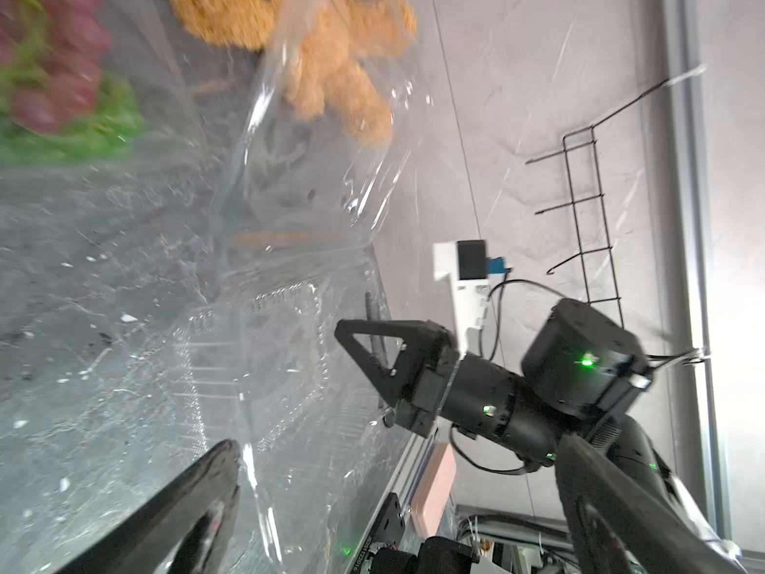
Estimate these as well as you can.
(1) What distance along the pointing axis separates the jaws from the plastic bag at (312, 174), in metres? Answer in a sentence.
Solution: Only counting the approach direction, the plastic bag at (312, 174) is forward of the fingertip plane by 0.408m.
(2) To get the tool pointing straight at the plastic bag at (312, 174), which way do I go and by how much, in metres? Answer in a sentence.
Solution: For a straight-on approach to the plastic bag at (312, 174), shift the end effector 0.123m left and 0.001m up.
